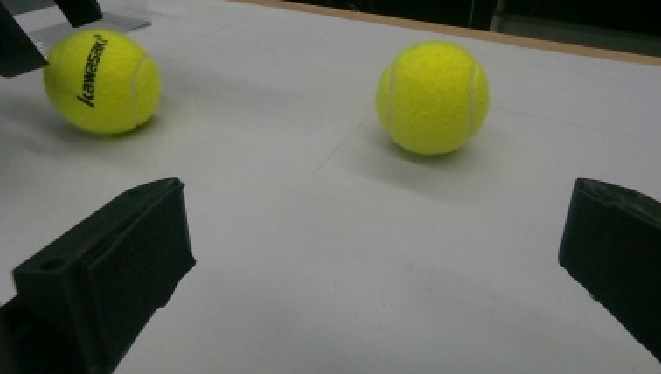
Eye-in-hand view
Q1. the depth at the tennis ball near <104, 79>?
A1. 0.225 metres

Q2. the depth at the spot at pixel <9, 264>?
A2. 0.178 metres

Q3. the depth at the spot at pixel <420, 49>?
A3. 0.204 metres

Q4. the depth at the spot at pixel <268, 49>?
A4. 0.382 metres

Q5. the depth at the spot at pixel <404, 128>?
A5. 0.210 metres

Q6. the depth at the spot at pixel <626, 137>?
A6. 0.253 metres

